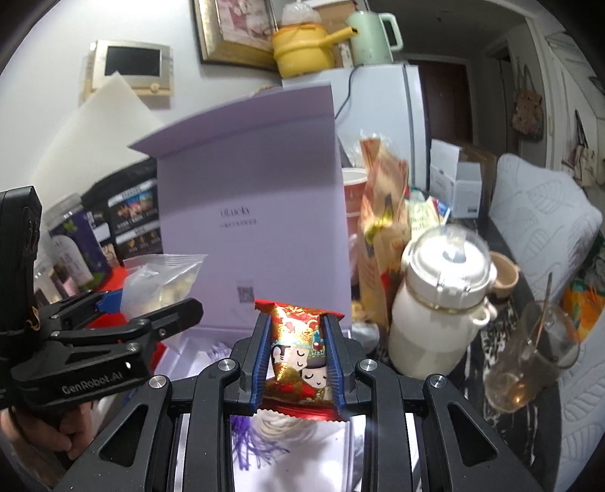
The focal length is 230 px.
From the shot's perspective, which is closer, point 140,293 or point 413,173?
point 140,293

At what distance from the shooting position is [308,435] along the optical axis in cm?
18.8

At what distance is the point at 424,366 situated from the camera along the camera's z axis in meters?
0.193

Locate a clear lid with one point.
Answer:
(461, 241)

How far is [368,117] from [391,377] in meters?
0.836

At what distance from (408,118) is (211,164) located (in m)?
0.721

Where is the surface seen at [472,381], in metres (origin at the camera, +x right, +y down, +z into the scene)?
(0.210, 0.147, 0.191)

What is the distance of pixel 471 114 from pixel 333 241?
3732 millimetres

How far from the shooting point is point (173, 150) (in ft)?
0.752

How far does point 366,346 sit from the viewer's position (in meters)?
0.246

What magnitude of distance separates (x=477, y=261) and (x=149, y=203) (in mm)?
361

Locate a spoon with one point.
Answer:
(541,321)

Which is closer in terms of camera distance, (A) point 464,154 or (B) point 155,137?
(B) point 155,137

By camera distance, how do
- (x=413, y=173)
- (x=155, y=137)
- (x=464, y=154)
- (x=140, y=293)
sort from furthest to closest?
(x=413, y=173) > (x=464, y=154) > (x=155, y=137) > (x=140, y=293)

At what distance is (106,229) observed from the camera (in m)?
0.242

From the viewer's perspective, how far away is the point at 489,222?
48.0 cm

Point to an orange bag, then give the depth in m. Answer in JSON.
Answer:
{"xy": [382, 234], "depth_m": 0.196}

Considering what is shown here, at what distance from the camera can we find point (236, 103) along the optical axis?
16.9 cm

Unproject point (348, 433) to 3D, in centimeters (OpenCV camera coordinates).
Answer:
(5.0, 17.5, 18.1)

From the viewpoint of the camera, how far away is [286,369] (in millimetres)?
97
